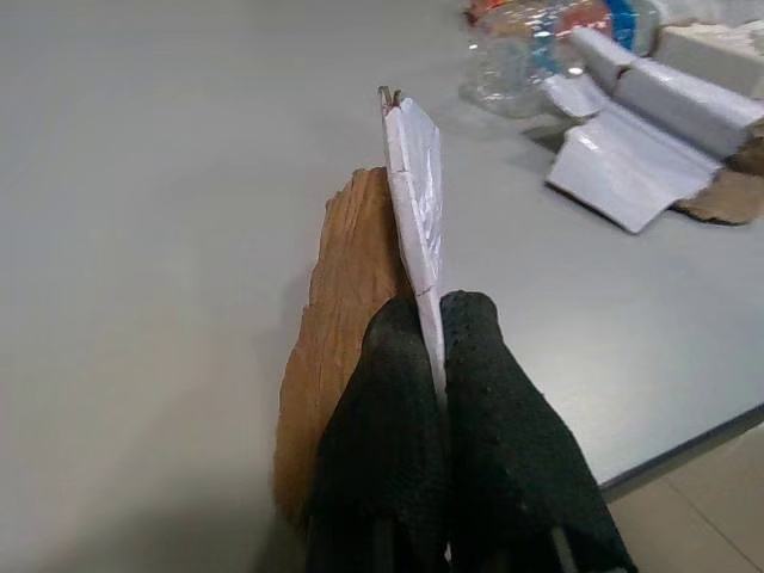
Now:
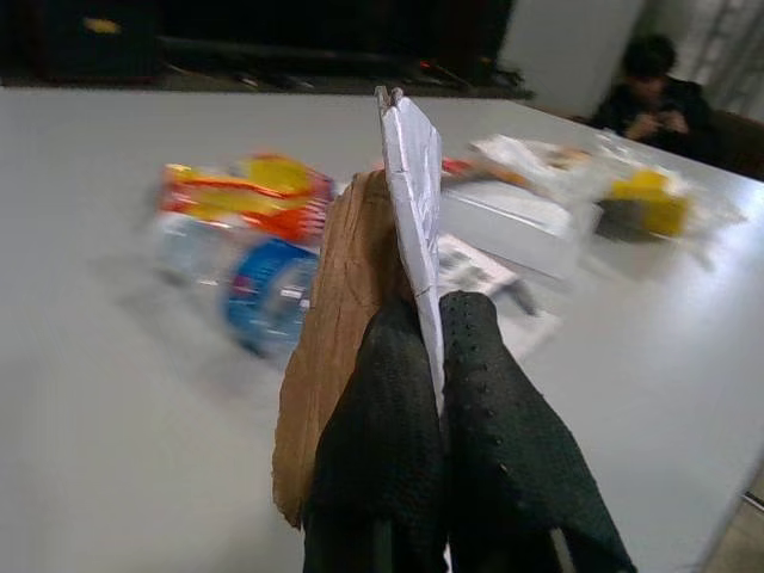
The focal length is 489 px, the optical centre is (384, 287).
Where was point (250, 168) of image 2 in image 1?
out of view
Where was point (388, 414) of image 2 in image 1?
on the gripper
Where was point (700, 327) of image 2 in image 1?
out of view
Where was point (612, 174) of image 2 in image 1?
out of view
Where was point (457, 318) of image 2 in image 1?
on the gripper
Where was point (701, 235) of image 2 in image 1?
out of view
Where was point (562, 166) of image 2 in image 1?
out of view
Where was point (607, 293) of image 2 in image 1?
out of view
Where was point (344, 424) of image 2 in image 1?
on the gripper
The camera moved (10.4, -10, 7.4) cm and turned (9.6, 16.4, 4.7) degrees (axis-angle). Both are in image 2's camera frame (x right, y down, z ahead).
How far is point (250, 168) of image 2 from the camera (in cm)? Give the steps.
Match in image 1: out of view, so can't triangulate
Estimated depth ≈ 38.0 cm
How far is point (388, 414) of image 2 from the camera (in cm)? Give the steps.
Match in image 1: it moves with the camera, so can't triangulate
Estimated depth ≈ 6.1 cm
